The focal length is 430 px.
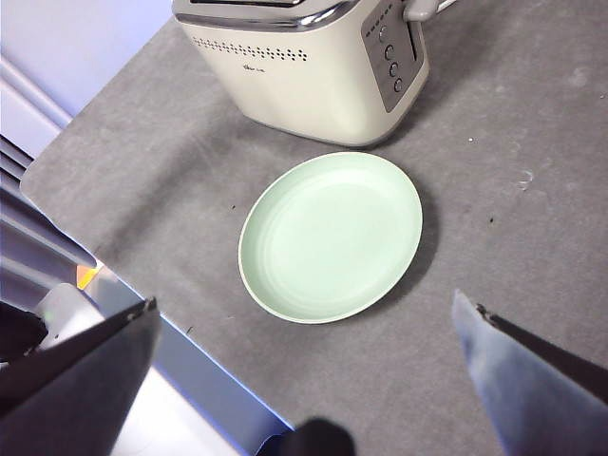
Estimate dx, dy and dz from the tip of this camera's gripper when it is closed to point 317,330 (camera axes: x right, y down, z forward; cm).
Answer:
(0.6, 7.4, 28.0)

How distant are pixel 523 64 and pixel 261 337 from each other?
41.6 centimetres

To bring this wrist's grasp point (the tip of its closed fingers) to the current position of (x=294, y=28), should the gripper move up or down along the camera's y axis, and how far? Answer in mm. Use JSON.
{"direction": "up", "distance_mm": 198}

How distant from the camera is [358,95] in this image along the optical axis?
0.42 m

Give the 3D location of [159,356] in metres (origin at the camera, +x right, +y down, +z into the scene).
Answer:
(-0.167, 0.143, 0.471)

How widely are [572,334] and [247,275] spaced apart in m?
0.30

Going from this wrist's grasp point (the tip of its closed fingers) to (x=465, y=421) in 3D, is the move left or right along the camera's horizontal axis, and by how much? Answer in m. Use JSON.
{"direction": "right", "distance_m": 0.118}

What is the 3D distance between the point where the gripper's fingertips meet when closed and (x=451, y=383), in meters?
0.26

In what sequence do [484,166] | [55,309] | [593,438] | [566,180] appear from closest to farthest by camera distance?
[593,438] < [566,180] < [484,166] < [55,309]

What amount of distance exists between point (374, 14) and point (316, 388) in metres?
0.34

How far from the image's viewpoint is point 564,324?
336mm

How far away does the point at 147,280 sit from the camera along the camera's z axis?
1.743 ft

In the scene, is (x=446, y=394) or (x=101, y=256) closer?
(x=446, y=394)

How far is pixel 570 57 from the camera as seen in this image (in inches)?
18.26

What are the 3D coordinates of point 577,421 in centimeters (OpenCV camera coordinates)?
(5.2, 3.8, 8.4)

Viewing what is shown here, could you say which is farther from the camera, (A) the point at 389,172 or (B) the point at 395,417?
(A) the point at 389,172

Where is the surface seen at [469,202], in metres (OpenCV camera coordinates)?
(0.154, -0.023, 0.419)

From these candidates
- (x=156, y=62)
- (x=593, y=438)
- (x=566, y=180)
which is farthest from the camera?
(x=156, y=62)

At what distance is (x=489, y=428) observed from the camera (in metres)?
0.32

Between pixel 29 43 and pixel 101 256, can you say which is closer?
pixel 101 256

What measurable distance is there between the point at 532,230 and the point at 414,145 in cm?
15.9

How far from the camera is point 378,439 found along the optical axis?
1.134 ft

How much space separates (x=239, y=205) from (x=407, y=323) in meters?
0.26

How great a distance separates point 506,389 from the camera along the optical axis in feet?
0.35

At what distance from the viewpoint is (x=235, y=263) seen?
496 millimetres

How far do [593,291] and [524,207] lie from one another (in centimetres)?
9.2

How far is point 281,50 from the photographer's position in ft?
1.33
